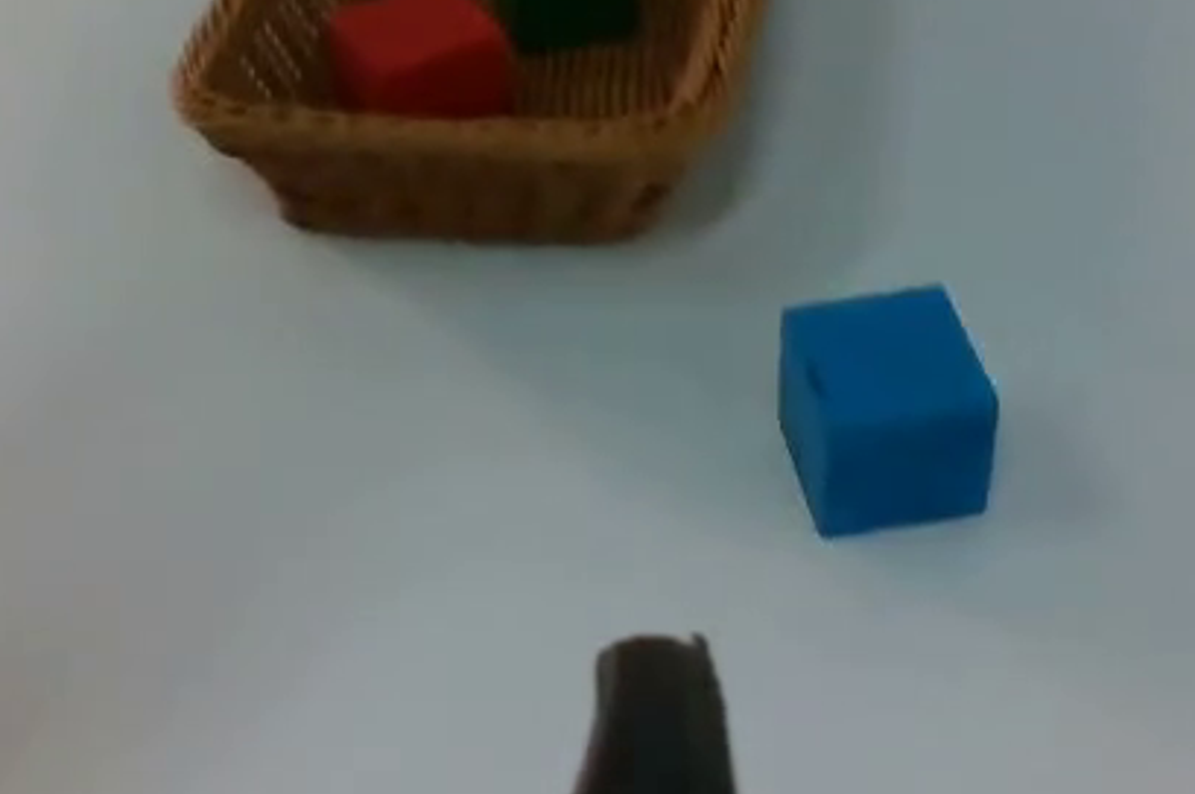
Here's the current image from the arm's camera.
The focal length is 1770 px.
1. With an aperture of 20 cm, is the gripper wide enough for the blue cube at (886,392)? True or false?
True
2. If the red cube at (419,51) marks the destination, how far should the blue cube at (886,392) travel left/right, up/down and forward/back as the camera sees it? Answer in cm.
Left 13.5 cm, then up 11.1 cm, then forward 12.1 cm
